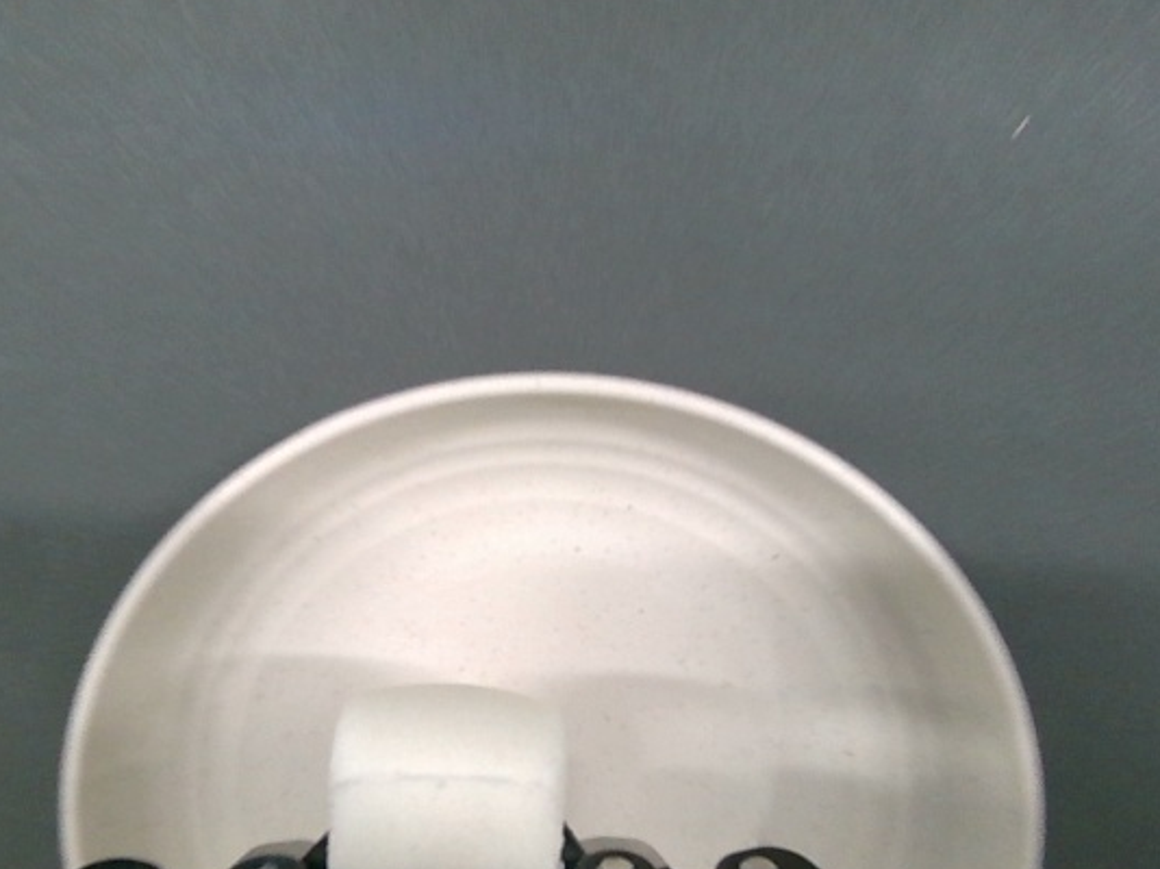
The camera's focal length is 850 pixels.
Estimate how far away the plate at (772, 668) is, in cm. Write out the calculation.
Actual size ≈ 18.6 cm
Opposite edges: (123, 596), (1031, 719)
Size in the image = √((1031 − 123)² + (719 − 596)²) = 916 px
Distance = focal length × actual size / size in the image = 850 × 18.6 / 916 = 17.3 cm
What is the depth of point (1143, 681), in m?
0.19
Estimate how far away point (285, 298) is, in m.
0.18
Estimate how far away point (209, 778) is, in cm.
19.0
